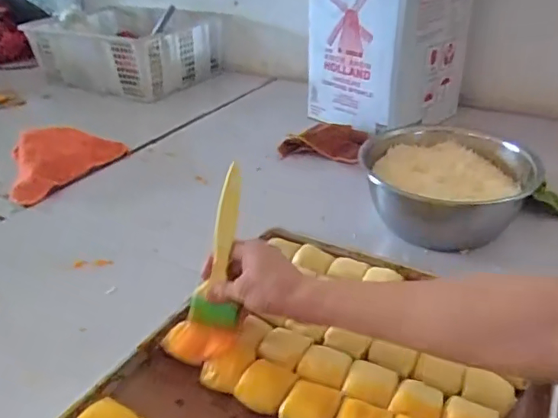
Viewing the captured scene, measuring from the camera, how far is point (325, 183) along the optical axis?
923 millimetres

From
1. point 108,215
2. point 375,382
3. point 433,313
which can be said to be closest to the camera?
point 433,313

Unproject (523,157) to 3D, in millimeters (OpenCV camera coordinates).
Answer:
(358, -75, 739)

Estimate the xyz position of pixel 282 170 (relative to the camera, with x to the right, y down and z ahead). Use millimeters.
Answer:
(6, -72, 942)

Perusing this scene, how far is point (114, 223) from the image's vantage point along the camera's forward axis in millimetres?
782

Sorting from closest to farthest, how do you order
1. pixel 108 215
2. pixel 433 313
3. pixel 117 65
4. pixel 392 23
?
pixel 433 313, pixel 108 215, pixel 392 23, pixel 117 65

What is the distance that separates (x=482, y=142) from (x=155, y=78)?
0.79m

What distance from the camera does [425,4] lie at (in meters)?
0.88

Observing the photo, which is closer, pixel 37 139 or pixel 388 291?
pixel 388 291

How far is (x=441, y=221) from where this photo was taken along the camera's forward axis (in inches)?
27.67

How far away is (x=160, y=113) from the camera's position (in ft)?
4.27

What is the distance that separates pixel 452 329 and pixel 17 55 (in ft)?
5.15

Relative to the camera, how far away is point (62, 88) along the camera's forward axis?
128.2 centimetres

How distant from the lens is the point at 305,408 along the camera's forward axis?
48.2 cm

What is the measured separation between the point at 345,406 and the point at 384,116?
0.66m

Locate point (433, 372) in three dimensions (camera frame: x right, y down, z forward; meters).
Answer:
(0.153, 0.162, 0.498)

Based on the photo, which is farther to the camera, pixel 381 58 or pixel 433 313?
pixel 381 58

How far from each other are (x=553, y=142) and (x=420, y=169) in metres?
0.59

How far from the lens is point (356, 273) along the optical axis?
65.4cm

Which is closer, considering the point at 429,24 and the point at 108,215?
the point at 108,215

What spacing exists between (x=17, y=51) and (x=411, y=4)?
4.018 ft

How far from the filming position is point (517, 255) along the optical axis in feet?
2.36

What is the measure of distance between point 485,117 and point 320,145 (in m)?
0.42
